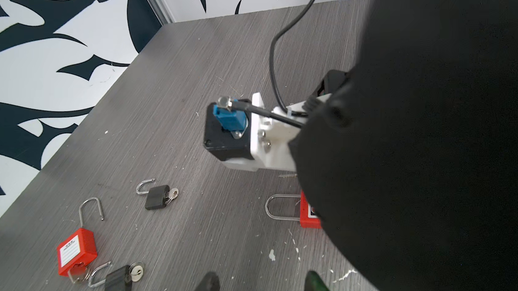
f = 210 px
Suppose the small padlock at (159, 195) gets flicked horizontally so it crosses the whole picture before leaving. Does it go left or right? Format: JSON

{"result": "right"}

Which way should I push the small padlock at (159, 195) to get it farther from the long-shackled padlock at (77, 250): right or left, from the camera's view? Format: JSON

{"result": "right"}

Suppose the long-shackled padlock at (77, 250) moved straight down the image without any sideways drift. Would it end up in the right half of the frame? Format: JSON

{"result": "no"}

